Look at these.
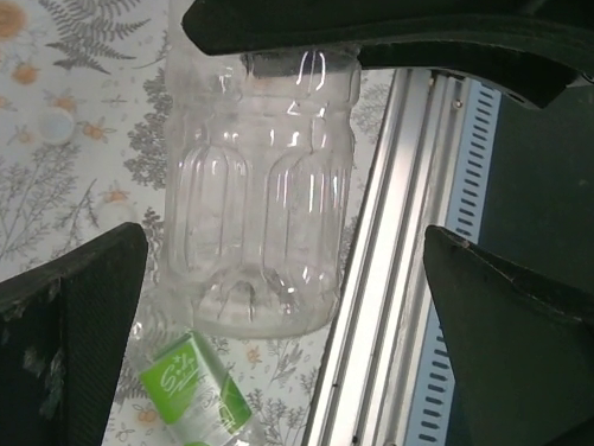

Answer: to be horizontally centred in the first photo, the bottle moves right.
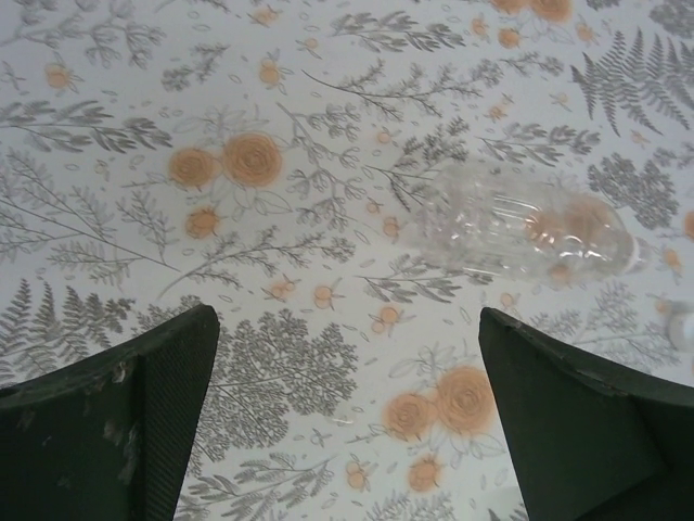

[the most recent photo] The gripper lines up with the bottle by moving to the right.
